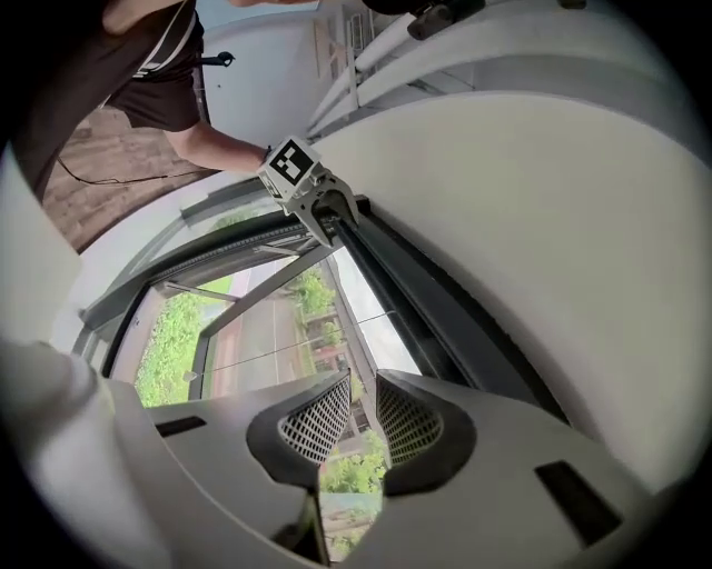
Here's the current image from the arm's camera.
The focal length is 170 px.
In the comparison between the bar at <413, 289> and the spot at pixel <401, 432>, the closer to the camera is the spot at pixel <401, 432>.
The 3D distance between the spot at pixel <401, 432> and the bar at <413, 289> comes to 22 centimetres.
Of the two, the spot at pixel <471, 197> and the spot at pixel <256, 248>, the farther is the spot at pixel <256, 248>.
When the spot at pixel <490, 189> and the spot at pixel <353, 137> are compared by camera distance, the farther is the spot at pixel <353, 137>.
